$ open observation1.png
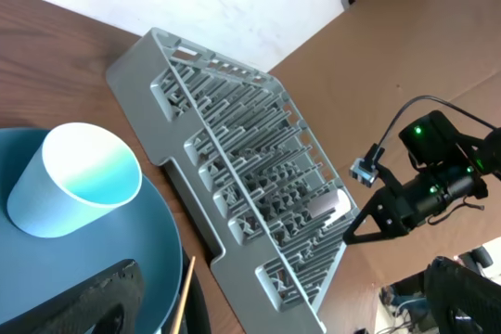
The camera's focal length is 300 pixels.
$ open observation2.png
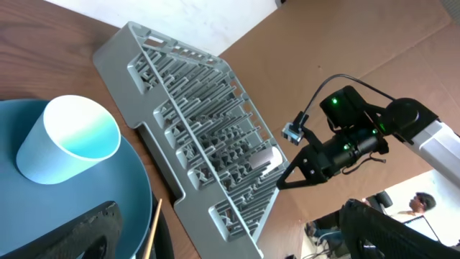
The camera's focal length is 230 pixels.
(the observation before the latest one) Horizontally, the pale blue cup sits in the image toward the left.
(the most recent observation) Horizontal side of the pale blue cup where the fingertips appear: right
